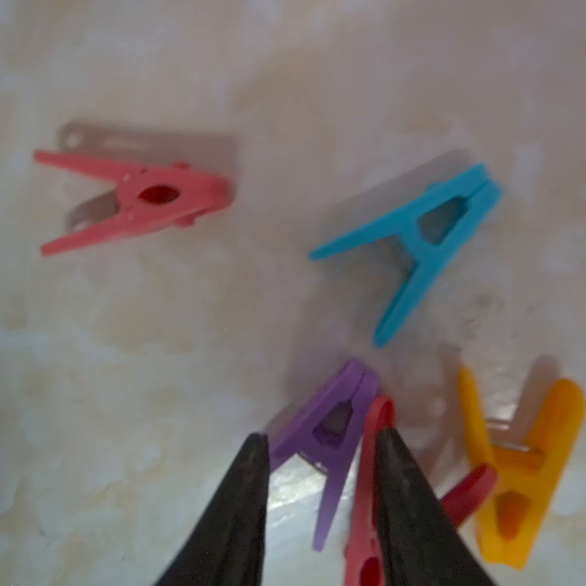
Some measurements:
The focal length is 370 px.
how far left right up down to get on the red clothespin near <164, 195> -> left 4.7 cm, up 5.2 cm
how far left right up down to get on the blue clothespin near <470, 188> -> right 3.7 cm, up 5.7 cm
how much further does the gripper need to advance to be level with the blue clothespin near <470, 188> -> 2.9 cm
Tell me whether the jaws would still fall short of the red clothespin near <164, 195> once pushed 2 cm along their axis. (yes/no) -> yes
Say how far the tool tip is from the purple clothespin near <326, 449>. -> 1.2 cm
